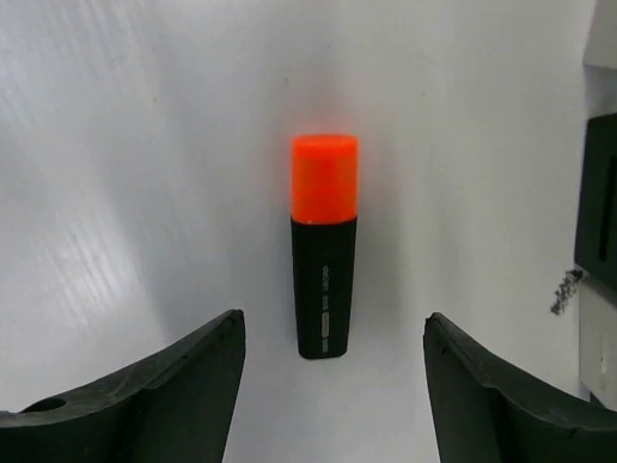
[request] Tell me how far the end effector's fingertips are from the orange-black highlighter at 323,245.
[reply] approximately 2.0 inches
